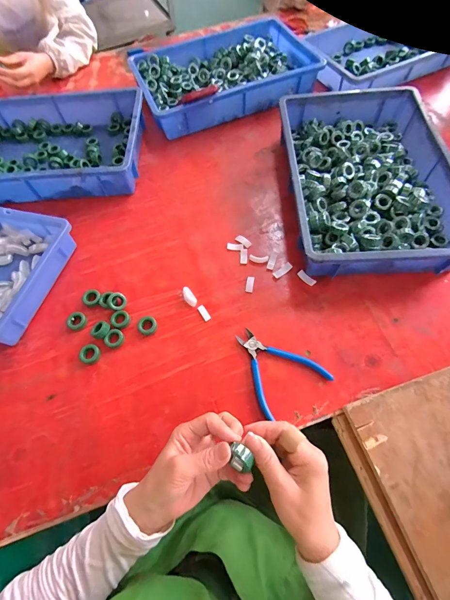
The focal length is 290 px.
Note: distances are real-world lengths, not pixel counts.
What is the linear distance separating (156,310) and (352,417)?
1.123ft

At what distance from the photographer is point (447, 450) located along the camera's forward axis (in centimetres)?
37.6

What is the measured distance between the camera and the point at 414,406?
0.401 metres

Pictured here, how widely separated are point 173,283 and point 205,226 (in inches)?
5.49

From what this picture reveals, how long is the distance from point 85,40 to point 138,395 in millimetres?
1065

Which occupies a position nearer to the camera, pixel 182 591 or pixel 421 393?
pixel 182 591

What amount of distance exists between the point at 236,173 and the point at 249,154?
0.215 ft

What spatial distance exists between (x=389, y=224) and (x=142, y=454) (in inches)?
21.23

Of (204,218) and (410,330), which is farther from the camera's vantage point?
(204,218)

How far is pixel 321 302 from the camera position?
1.623 ft

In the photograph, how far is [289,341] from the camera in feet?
1.527

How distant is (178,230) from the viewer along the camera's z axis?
580 millimetres

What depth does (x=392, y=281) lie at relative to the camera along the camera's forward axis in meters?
0.503

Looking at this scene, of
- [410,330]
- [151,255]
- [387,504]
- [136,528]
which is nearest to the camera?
[136,528]

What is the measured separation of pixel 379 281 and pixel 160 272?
0.393 metres

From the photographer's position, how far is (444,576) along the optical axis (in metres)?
0.325

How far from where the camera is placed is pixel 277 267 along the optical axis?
0.524 metres

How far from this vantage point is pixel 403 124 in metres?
0.640

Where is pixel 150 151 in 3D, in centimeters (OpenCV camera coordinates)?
(-18.1, -35.7, 70.1)

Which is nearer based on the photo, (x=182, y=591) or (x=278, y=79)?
(x=182, y=591)

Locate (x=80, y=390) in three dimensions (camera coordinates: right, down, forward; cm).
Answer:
(-22.2, 13.9, 44.6)

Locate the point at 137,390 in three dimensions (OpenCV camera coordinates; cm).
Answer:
(-13.3, 13.8, 44.4)

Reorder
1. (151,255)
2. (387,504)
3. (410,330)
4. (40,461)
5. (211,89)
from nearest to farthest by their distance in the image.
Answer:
(387,504) → (40,461) → (410,330) → (151,255) → (211,89)
